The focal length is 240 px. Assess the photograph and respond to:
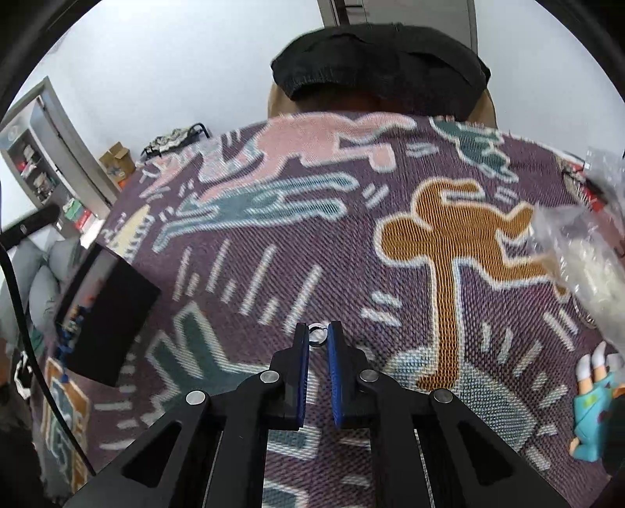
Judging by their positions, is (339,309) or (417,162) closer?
(339,309)

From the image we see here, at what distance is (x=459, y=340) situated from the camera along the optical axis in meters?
0.126

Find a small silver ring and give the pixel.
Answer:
[317, 337]

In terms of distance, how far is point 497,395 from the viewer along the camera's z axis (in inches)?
3.91

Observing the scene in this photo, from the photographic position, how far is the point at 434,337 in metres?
0.132

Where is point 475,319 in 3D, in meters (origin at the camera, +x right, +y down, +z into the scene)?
(0.104, 0.033, 0.129)

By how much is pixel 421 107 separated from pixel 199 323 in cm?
50.9

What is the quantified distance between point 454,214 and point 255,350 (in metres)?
0.190

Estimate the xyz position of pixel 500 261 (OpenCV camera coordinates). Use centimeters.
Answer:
(14.1, -0.6, 14.6)

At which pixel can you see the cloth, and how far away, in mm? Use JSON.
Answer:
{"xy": [391, 313], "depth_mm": 148}

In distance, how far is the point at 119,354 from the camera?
0.158m

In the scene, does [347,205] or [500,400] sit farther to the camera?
[347,205]

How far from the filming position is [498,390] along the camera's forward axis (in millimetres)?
101

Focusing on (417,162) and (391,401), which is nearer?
(391,401)

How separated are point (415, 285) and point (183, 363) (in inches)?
7.10

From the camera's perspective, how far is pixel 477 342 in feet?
0.398

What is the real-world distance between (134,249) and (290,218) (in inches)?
8.90

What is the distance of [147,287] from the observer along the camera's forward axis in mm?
183

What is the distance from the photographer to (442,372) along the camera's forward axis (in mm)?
119
